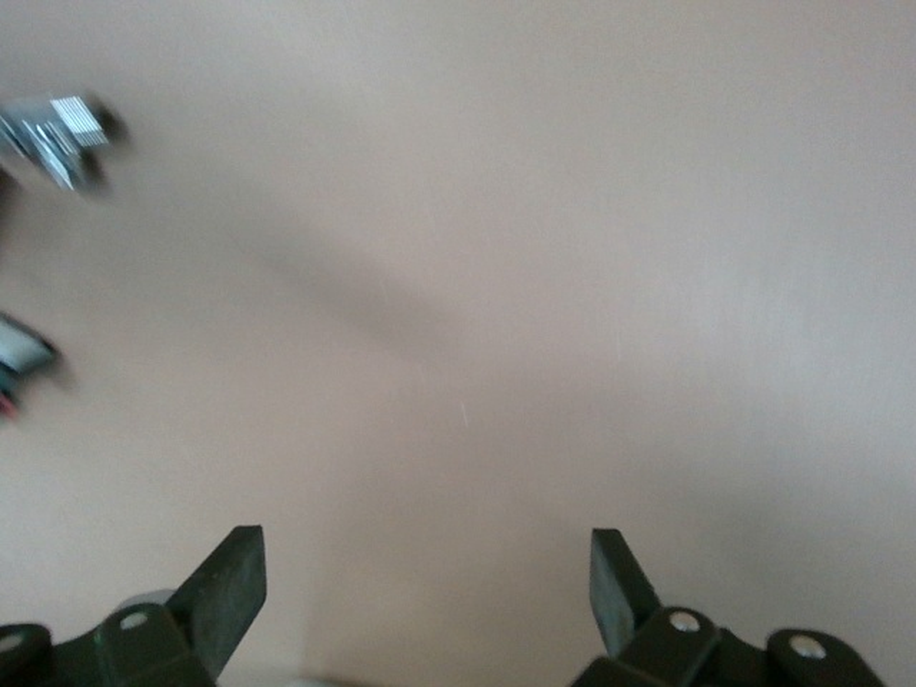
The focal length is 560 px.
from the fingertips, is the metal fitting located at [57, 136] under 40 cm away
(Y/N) Y
